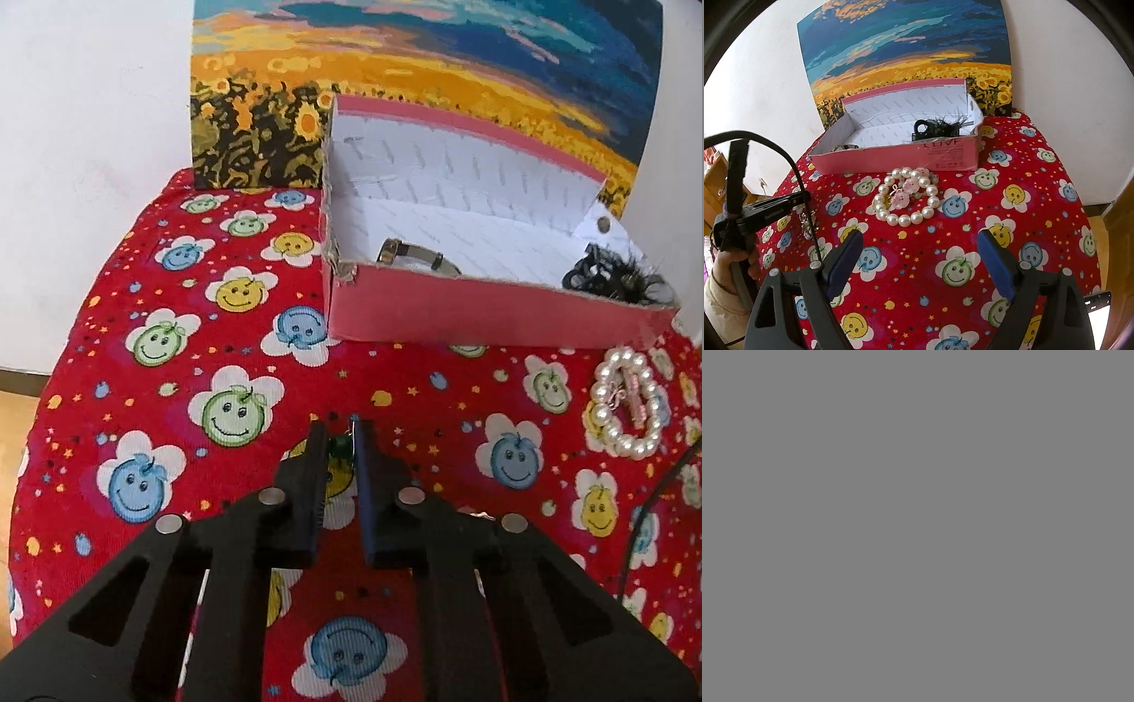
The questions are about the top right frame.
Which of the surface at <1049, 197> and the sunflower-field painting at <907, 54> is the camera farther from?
I think the sunflower-field painting at <907, 54>.
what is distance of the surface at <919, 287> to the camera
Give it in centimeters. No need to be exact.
13 cm.
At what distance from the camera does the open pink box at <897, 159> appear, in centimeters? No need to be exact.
Close to 21 cm.
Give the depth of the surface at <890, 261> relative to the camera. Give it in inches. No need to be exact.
6 in or so.
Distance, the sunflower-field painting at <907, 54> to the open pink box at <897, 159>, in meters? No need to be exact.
I get 0.24 m.
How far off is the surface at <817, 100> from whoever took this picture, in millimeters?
The camera is 352 mm from the surface at <817, 100>.
